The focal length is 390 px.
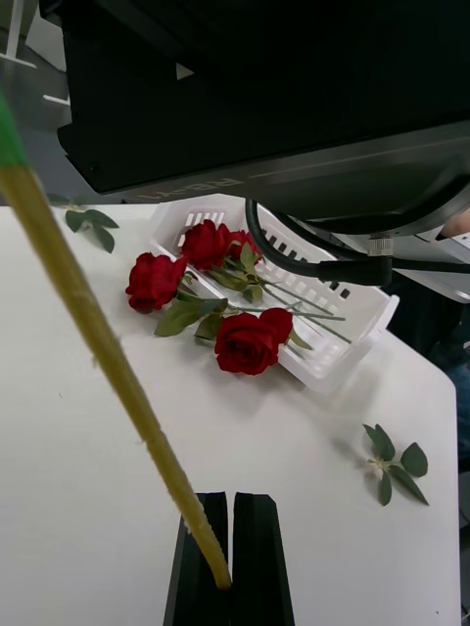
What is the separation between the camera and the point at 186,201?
60.6cm

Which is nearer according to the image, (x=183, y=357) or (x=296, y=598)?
(x=296, y=598)

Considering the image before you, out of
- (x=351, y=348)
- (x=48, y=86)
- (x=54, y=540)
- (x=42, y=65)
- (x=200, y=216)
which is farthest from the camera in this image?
(x=42, y=65)

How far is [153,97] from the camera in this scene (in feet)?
0.286

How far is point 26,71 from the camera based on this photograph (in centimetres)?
427.2

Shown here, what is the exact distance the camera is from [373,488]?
445 mm

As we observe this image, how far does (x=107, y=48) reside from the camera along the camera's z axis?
9.1 cm

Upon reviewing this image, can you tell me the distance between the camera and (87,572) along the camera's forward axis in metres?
0.251

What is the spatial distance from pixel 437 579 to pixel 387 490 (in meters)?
0.092

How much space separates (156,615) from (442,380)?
0.737 metres

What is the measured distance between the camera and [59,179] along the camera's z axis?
2.558 meters

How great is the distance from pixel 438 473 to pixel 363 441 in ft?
0.415

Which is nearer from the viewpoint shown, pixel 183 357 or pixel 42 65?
pixel 183 357

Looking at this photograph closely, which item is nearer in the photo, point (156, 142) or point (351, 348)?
point (156, 142)

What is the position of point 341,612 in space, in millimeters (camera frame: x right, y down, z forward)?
(89, 245, 310)

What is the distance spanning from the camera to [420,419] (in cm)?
62.8

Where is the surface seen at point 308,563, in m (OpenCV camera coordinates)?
(0.066, 0.219, 0.330)

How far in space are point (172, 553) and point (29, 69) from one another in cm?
553.8

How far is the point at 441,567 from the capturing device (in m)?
0.398

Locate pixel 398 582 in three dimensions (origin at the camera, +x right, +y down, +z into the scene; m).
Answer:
(0.156, 0.255, 0.359)

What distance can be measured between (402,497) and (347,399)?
151 millimetres

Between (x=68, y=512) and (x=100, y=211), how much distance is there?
1.735ft

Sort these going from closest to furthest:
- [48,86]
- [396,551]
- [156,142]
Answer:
[156,142], [396,551], [48,86]
